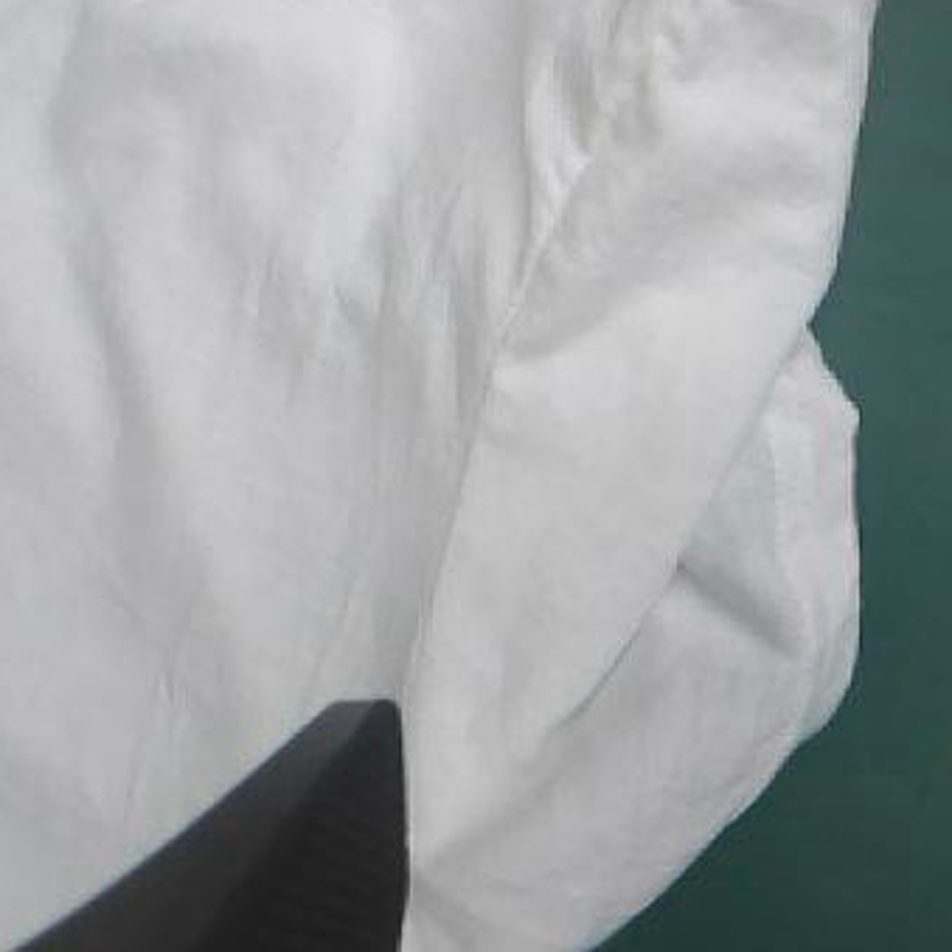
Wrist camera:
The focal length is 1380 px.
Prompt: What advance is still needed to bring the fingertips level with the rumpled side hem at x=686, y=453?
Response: About 0.130 meters along the axis.

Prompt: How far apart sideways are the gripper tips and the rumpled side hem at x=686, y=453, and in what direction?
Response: Estimate: 0.001 meters to the left.

